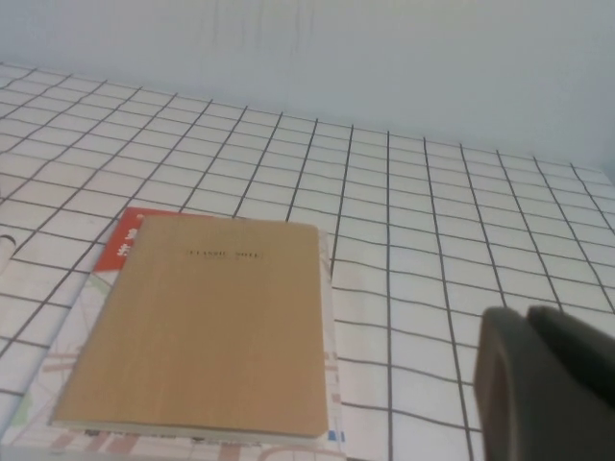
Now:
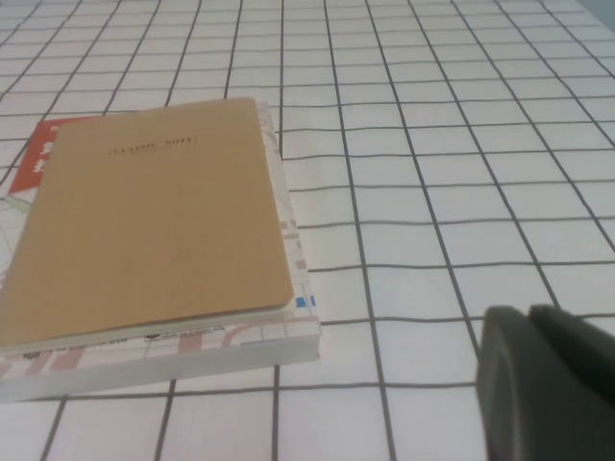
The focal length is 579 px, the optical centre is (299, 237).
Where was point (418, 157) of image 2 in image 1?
[452, 312]
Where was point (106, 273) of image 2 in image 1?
[168, 369]
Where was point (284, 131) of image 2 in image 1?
[336, 259]
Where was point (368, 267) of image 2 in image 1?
[393, 412]
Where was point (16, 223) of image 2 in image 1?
[96, 301]
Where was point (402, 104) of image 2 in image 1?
[444, 257]
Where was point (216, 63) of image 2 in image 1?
[285, 181]
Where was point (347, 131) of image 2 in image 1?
[391, 272]
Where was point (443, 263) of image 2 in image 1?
[462, 424]
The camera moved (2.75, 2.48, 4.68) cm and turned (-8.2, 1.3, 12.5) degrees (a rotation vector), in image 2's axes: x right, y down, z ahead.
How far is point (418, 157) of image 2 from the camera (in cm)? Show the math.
Match in image 1: (452, 312)
Lens distortion: small
Without the rotation = (452, 312) rotated by (8.2, -1.3, -12.5) degrees = (441, 196)
Parallax in y = 196 − 157 = 39 px
Pixels from centre = 196 − 237 = -41 px
Depth = (focal length × move down − pixels from centre × move ahead) / parallax = (579 × 2.48 − (-41) × 4.68) / 39 = (1435.92 − (-191.88)) / 39 = 1627.8 / 39 = 41.7 cm
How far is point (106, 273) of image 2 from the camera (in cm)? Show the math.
Match in image 1: (168, 369)
Lens distortion: small
Without the rotation = (168, 369) rotated by (8.2, -1.3, -12.5) degrees = (180, 311)
Parallax in x = 180 − 106 = 74 px
Pixels from centre = 180 − 299 = -119 px
Depth = (focal length × move right − pixels from centre × move ahead) / parallax = (579 × 2.75 − (-119) × 4.68) / 74 = (1592.25 − (-556.92)) / 74 = 2149.17 / 74 = 29.0 cm
